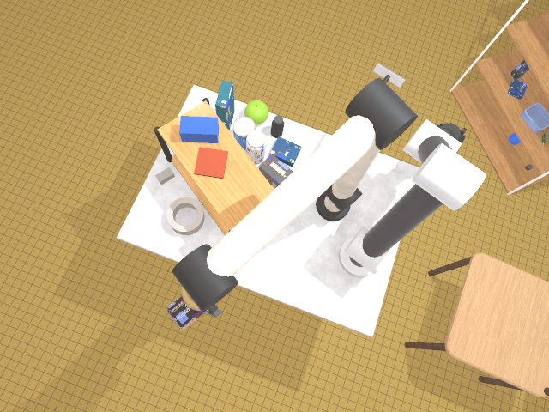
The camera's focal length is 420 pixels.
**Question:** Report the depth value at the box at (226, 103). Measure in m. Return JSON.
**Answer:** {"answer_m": 1.30}

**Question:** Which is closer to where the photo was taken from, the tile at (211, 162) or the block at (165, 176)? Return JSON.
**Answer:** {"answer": "tile"}

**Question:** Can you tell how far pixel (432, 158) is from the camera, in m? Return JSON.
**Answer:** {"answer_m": 0.86}

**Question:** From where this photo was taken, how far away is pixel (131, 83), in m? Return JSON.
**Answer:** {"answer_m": 2.34}

